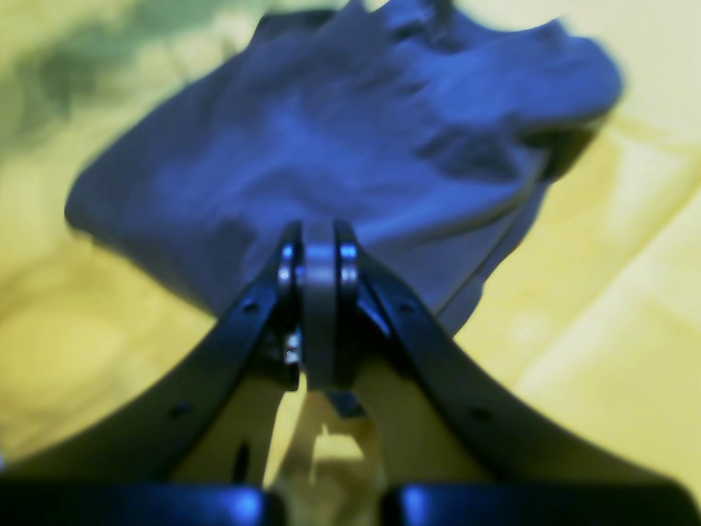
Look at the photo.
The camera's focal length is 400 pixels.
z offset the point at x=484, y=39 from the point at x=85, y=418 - 57 millimetres
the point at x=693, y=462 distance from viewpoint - 192 millimetres
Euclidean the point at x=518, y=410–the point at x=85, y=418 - 222 millimetres
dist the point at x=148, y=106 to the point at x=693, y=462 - 358 millimetres
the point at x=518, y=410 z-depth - 59 millimetres
